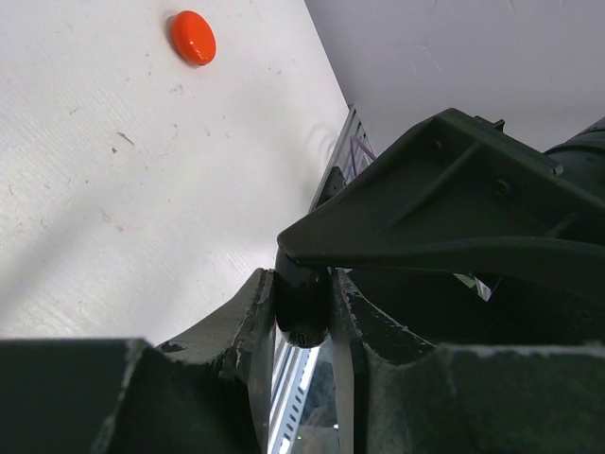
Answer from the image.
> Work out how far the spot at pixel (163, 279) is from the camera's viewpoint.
Estimated at 30.4 centimetres.
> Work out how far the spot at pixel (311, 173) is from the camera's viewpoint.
Estimated at 56.4 centimetres.
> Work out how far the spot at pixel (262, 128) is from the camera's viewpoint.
Estimated at 46.2 centimetres.
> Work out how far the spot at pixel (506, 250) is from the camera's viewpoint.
Estimated at 11.0 centimetres.
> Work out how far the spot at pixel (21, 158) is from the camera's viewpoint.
Estimated at 22.5 centimetres.
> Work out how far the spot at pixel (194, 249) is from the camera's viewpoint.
Estimated at 33.9 centimetres.
